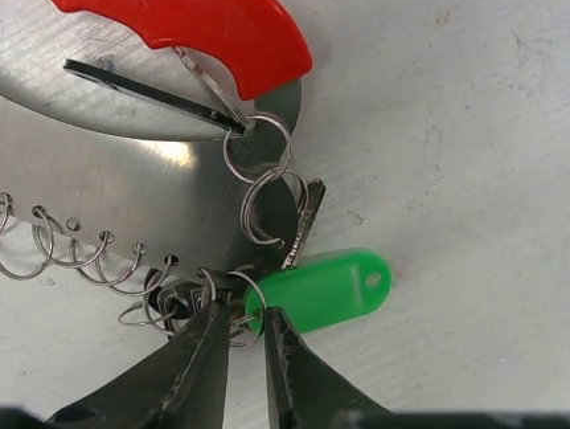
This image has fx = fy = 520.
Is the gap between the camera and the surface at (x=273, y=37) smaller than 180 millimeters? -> yep
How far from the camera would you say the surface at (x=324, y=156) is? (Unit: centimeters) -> The camera is separated from the surface at (x=324, y=156) by 15.8 centimeters.
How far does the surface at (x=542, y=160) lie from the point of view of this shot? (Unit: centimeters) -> The surface at (x=542, y=160) lies at roughly 16.6 centimeters from the camera.
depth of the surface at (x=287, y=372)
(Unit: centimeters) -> The surface at (x=287, y=372) is at a depth of 9.1 centimeters.
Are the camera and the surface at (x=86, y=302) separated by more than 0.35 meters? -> nope
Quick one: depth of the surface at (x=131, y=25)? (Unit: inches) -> The z-distance from the camera to the surface at (x=131, y=25) is 4.9 inches.
